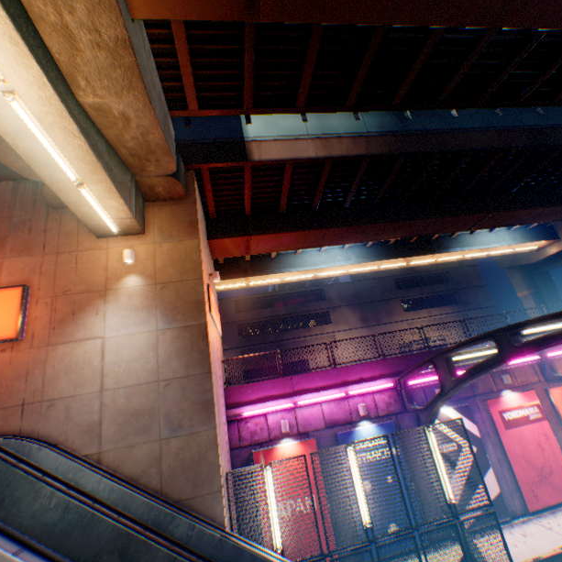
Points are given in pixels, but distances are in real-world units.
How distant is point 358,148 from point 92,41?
1026 cm

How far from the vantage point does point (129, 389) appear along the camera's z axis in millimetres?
8383

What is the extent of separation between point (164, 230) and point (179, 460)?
709 centimetres

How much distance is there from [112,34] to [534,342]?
416 inches

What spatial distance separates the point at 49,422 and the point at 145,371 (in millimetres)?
2590

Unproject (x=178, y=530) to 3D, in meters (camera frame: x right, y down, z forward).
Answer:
(-2.41, 5.86, 7.00)

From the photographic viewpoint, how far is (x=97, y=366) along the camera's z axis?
335 inches

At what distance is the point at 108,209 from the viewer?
8568 millimetres

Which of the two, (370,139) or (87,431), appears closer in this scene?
(87,431)

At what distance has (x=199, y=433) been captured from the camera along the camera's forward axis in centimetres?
819

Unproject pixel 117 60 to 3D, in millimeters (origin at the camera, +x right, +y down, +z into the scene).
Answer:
(-3104, -4215, 5545)

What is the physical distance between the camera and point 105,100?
6.22 metres

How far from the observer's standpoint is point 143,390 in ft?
27.6

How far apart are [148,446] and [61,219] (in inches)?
310

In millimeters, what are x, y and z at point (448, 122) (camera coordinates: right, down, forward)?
(8085, -7644, 13959)

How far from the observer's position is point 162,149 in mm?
8315

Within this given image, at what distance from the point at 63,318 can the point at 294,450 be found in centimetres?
961

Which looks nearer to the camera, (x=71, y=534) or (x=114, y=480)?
(x=71, y=534)

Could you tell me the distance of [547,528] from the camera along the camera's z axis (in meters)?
11.2

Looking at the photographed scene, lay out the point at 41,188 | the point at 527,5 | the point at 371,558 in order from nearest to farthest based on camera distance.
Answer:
the point at 527,5
the point at 371,558
the point at 41,188

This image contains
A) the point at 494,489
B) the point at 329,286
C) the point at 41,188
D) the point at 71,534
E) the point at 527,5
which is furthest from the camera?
the point at 329,286

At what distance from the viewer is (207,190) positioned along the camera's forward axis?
12835 millimetres

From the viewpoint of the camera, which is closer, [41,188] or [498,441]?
[41,188]
